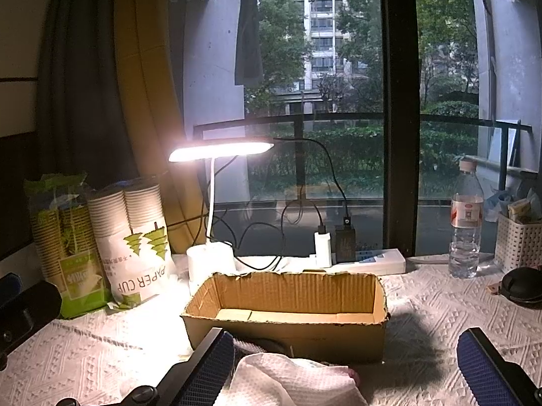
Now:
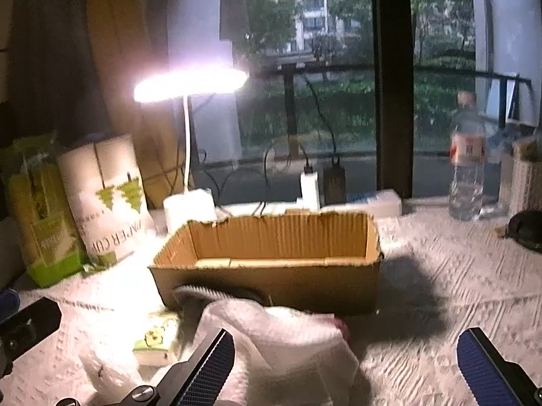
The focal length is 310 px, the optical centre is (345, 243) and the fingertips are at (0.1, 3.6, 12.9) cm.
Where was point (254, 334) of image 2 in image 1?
[285, 381]
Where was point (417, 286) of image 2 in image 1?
[417, 339]
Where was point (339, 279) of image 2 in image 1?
[351, 335]
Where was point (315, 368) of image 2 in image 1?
out of view
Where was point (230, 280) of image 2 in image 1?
[257, 332]
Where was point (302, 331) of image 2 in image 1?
[323, 379]
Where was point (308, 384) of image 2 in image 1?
out of view
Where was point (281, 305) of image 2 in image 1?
[302, 356]
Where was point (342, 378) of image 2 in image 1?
out of view
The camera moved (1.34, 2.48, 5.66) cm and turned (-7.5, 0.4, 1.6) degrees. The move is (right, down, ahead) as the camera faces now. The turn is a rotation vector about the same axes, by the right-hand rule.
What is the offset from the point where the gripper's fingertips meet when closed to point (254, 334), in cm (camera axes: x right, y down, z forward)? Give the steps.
Same point in image 1: (285, 381)
Lens distortion: noticeable, but triangulation still works here
With the camera's turn undone = (285, 381) rotated by (7.5, -0.4, -1.6) degrees = (289, 336)
Disparity in x = 289 - 254 = 35 px
Pixels from centre = 289 - 345 = -56 px
Depth = (focal length × move right - pixels from centre × move ahead) / disparity = (310 × 1.34 - (-56) × 5.66) / 35 = (415.4 - (-316.96)) / 35 = 732.36 / 35 = 20.9 cm
Right of the camera ≈ -6.5 cm
Down from the camera ≈ 6.5 cm
From the fingertips = (right, down, depth) - fingertips = (-6.5, 6.5, 20.9) - (0.1, 3.6, 12.9) = (-6.6, 2.9, 8.0) cm
Is that point where the fingertips would close? no
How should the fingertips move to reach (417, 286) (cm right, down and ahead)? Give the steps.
Same point in image 1: (417, 339)
Lens distortion: small
With the camera's turn undone = (417, 339) rotated by (7.5, -0.4, -1.6) degrees = (415, 294)
Disparity in y = 294 - 286 = 8 px, too small to triangulate
Depth ≈ 36.0 cm
Right of the camera ≈ 8.6 cm
Down from the camera ≈ 5.1 cm
From the fingertips = (right, down, depth) - fingertips = (8.6, 5.1, 36.0) - (0.1, 3.6, 12.9) = (8.5, 1.5, 23.1) cm
Is that point where the fingertips would close? no
